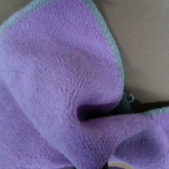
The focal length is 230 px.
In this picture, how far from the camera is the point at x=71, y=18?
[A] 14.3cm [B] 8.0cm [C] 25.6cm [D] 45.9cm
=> [A] 14.3cm
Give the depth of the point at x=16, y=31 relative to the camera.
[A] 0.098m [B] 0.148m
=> [B] 0.148m
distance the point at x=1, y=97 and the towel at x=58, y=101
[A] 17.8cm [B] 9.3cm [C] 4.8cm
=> [C] 4.8cm
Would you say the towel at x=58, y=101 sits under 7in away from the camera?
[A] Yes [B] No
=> [A] Yes
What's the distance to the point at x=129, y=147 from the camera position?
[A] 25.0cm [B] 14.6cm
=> [B] 14.6cm
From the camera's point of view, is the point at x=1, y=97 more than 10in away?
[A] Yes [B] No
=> [B] No
